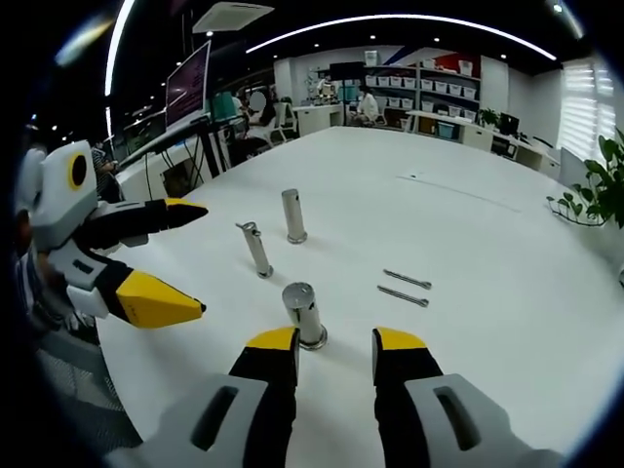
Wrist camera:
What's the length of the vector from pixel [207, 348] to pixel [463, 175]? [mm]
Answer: About 586mm.
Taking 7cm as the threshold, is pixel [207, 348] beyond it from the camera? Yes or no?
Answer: Yes
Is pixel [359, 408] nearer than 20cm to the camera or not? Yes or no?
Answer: Yes
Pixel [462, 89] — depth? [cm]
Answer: Approximately 281.4cm.
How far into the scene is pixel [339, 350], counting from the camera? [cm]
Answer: I'd estimate 14.7cm.
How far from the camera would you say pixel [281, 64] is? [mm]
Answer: The depth is 4206mm.
